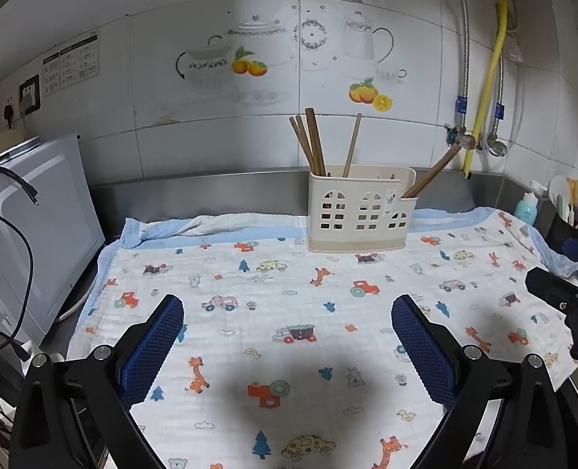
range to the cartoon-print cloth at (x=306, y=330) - 32 cm.
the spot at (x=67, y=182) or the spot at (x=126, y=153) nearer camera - The spot at (x=67, y=182).
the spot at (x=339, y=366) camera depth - 27 cm.
